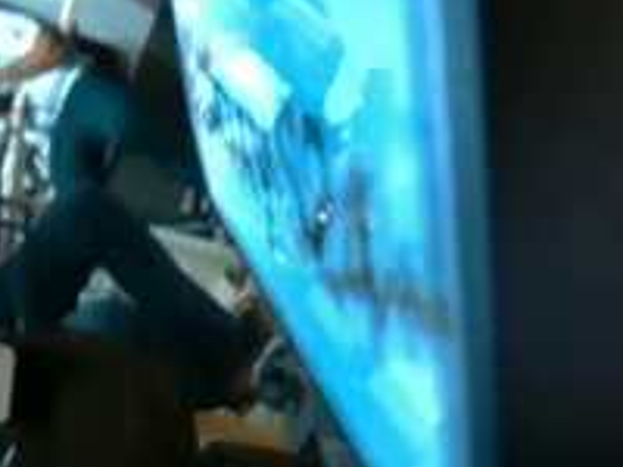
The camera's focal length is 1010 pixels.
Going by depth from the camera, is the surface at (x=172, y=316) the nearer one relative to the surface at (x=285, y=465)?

no

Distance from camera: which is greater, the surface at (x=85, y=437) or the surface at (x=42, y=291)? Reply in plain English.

The surface at (x=42, y=291) lies farther out.

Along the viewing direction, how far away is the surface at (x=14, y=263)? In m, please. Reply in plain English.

Roughly 2.19 meters from the viewpoint.

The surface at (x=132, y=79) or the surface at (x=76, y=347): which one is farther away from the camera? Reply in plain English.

The surface at (x=132, y=79), it's more distant.

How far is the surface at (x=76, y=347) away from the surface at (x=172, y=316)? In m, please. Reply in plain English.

It comes to 1.83 meters.

